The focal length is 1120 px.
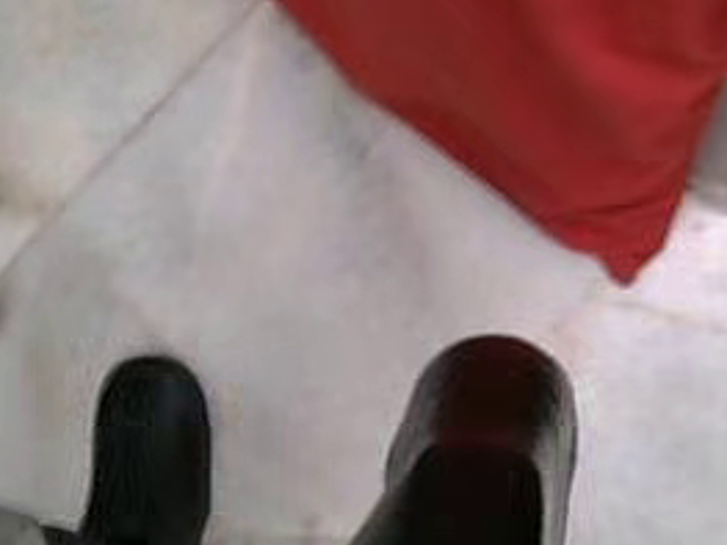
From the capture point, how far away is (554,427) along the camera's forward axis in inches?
3.77

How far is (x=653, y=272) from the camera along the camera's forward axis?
60.4 cm

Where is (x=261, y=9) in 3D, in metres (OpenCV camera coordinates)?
(-0.061, -0.156, 0.674)

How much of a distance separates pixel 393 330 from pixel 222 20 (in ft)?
0.700

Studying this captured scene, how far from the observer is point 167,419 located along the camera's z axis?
2.081ft

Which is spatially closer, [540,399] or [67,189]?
[540,399]

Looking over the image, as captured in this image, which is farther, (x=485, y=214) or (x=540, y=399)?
(x=485, y=214)

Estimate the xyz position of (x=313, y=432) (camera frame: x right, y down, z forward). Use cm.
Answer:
(-2.9, 9.2, 64.7)

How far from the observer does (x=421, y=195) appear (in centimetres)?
64.1

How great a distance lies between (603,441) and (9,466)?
0.355 m

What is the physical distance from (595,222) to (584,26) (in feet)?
0.698

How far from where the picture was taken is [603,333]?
0.608m

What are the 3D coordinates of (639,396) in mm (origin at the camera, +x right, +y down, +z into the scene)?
(151, 69, 601)

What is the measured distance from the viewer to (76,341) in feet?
2.264

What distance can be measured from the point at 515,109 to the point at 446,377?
0.383 metres

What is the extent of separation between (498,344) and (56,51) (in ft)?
2.138

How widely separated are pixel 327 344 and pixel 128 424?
0.117 m

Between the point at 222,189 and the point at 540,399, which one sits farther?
the point at 222,189

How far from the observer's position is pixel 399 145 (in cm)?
64.6

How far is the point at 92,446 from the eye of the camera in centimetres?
65.0

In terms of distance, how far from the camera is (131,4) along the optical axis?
2.287 ft
